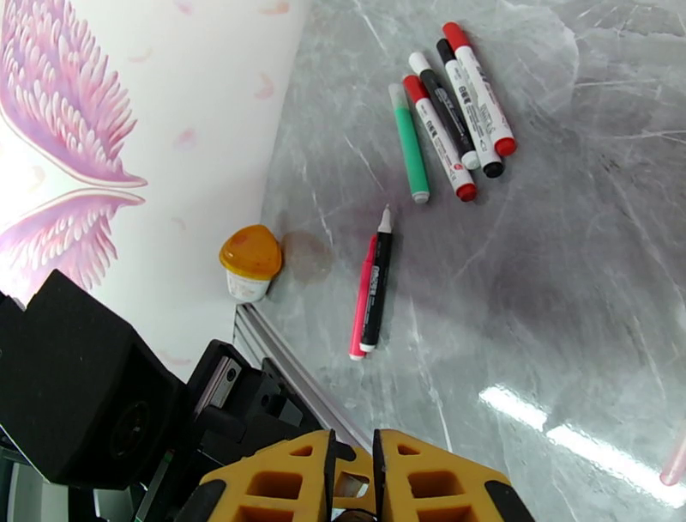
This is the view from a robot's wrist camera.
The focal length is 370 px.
1. For the small orange-lidded cup to end up at the pinkish-red pen near (365, 276), does it shift right or left?
Right.
2. Is the small orange-lidded cup narrow enough relative to a 0.1 metres gripper opening?
Yes.
3. The small orange-lidded cup stays where it is. Does the green pen near (401, 107) need to be moved left or right to reach it?
Left.
4. Along the horizontal axis of the image, is the black pen near (384, 233) left or right of the small orange-lidded cup?
Right.
5. The green pen near (401, 107) is where the small orange-lidded cup needs to go. Does it have to move closer to the camera or farther from the camera?
Closer.
6. Would you say the pinkish-red pen near (365, 276) is farther from the viewer than the small orange-lidded cup, or closer to the viewer?
Closer.
7. Look at the small orange-lidded cup. Is the black pen near (384, 233) farther from the camera than that, or closer?
Closer.
